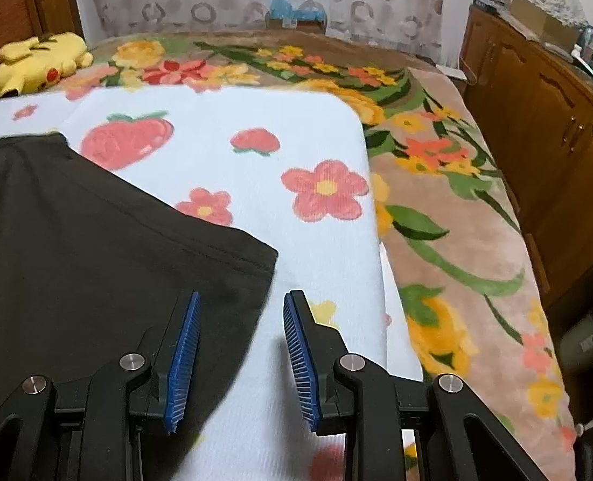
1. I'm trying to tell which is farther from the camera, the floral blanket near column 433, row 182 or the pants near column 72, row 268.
The floral blanket.
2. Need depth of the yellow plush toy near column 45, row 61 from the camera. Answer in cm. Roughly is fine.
73 centimeters.
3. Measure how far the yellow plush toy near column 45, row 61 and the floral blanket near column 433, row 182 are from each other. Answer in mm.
1131 millimeters.
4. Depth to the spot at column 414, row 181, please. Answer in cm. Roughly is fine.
64 centimeters.
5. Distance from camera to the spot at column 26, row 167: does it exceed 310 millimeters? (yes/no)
No.
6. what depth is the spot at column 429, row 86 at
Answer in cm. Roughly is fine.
99 centimeters.
